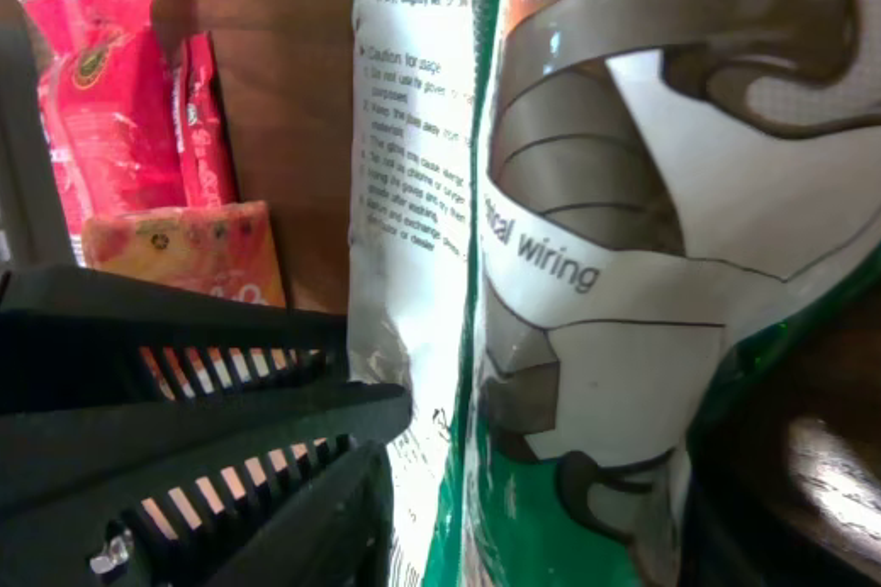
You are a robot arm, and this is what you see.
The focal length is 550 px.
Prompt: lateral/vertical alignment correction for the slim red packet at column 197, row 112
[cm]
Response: 11.5 cm left and 4.4 cm up should do it.

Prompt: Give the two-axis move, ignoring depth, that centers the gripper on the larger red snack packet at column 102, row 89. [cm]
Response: 15.3 cm left and 5.1 cm up, then it's aligned.

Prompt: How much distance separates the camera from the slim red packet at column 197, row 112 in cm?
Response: Estimated at 19.9 cm.

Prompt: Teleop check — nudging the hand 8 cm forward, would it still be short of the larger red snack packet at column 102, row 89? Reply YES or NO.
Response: YES

